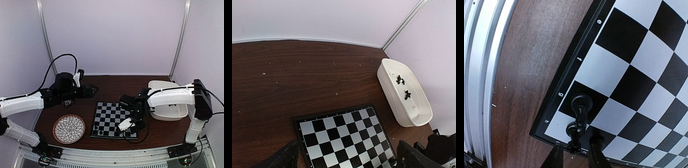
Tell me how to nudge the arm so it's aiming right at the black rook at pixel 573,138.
The offset is 0.2 centimeters left and 0.9 centimeters up.
